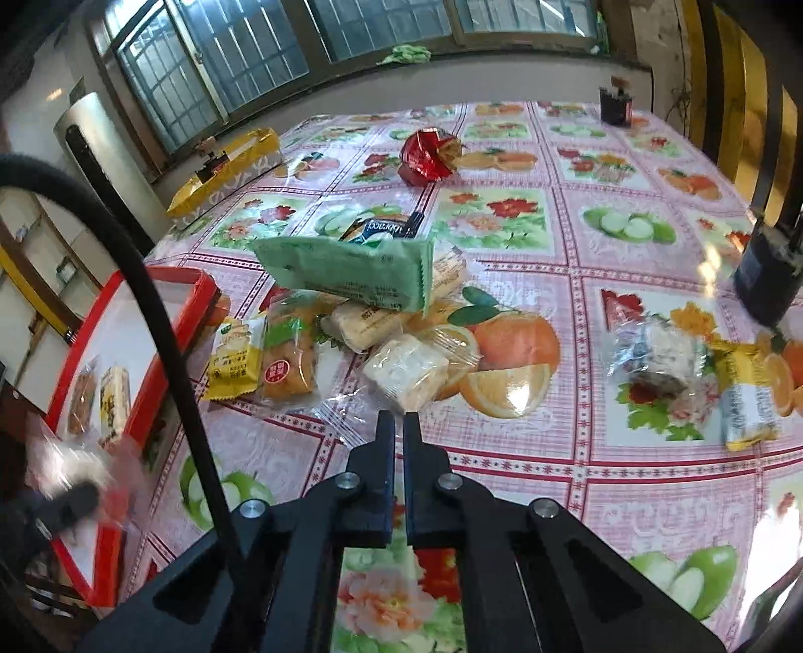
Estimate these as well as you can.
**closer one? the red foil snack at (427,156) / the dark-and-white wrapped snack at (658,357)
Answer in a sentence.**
Between the red foil snack at (427,156) and the dark-and-white wrapped snack at (658,357), the one that comes first in depth is the dark-and-white wrapped snack.

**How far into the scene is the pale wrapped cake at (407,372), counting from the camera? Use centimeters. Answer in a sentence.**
In camera coordinates, the pale wrapped cake at (407,372) has a depth of 14.6 cm.

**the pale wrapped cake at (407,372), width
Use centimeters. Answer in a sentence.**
The true width of the pale wrapped cake at (407,372) is 3.7 cm.

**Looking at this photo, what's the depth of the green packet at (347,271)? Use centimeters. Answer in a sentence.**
The distance between the lens and the green packet at (347,271) is 16.1 cm.

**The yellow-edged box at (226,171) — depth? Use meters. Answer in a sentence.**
Relative to the camera, the yellow-edged box at (226,171) sits at a depth of 0.315 m.

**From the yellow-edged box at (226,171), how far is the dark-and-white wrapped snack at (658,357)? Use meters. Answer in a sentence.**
The real-world distance between the yellow-edged box at (226,171) and the dark-and-white wrapped snack at (658,357) is approximately 0.463 m.

